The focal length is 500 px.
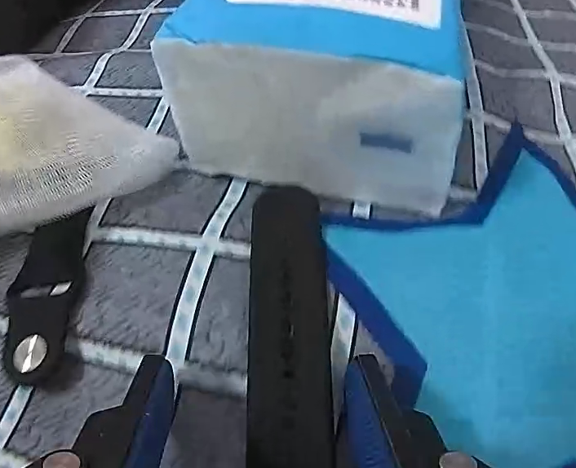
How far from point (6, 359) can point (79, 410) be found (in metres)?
0.028

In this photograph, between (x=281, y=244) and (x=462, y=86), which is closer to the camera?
(x=462, y=86)

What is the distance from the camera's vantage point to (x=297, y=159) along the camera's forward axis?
15.4cm

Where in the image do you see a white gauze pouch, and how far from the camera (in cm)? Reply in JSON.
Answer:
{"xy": [21, 152], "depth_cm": 15.4}

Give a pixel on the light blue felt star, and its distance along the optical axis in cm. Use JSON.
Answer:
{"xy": [543, 331], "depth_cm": 12.5}

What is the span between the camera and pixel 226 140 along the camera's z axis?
0.157 meters

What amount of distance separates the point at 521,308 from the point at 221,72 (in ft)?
0.352

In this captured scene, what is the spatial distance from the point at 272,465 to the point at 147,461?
3.0 cm

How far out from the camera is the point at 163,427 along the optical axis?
10.0cm

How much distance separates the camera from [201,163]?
0.169 metres

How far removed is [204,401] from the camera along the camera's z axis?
121mm

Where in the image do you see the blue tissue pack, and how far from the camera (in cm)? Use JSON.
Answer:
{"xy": [323, 54], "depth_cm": 12.3}

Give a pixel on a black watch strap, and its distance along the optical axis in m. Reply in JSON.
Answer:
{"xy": [290, 404], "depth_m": 0.110}

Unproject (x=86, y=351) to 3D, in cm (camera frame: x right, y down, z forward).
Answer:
(-5.6, 3.3, 13.0)

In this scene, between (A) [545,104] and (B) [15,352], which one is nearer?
(B) [15,352]

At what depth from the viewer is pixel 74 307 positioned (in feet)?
0.454

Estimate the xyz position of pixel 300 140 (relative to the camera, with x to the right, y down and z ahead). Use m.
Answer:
(0.004, -0.028, 0.148)

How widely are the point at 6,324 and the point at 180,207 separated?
6.8 cm

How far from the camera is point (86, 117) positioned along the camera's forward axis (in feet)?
0.581

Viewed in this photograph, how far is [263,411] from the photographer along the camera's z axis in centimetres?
11.0

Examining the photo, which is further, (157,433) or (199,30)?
(199,30)
